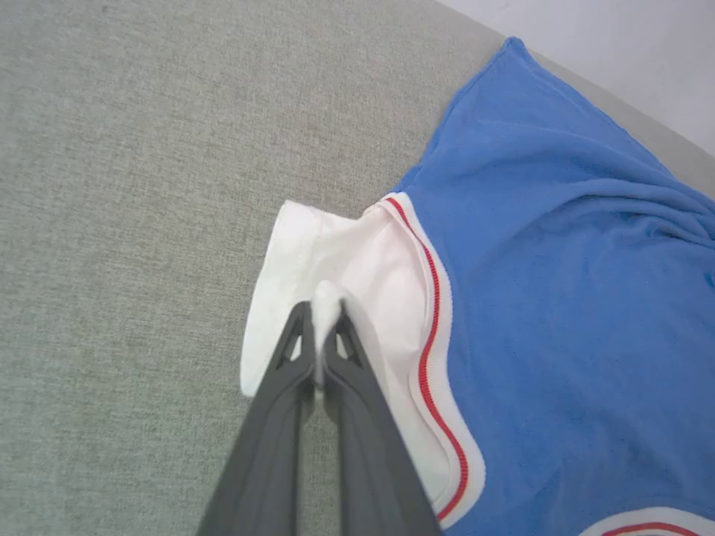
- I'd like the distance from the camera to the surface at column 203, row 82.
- approximately 6.8 in
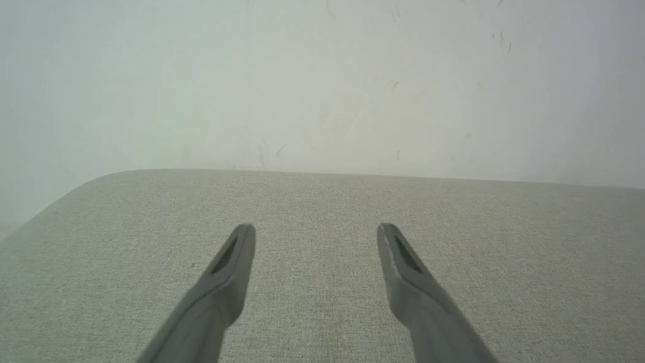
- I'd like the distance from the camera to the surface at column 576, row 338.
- approximately 8.2 in
